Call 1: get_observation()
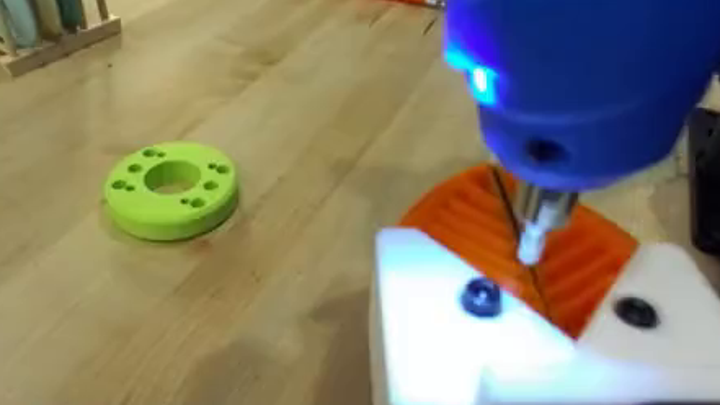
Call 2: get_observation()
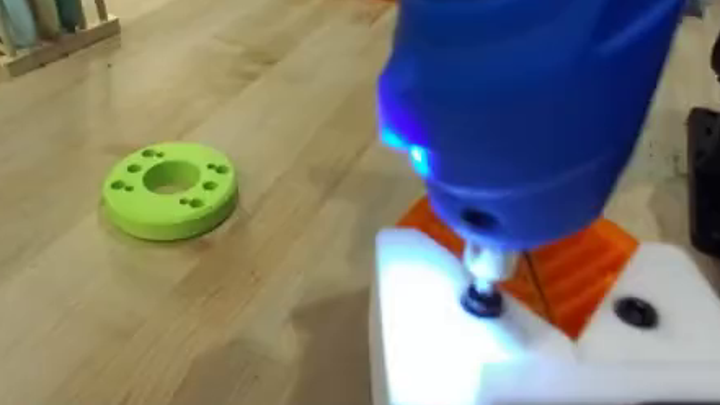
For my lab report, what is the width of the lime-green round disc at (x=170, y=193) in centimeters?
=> 8.8 cm
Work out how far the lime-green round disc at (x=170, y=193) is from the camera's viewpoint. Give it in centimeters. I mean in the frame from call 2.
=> 41.9 cm
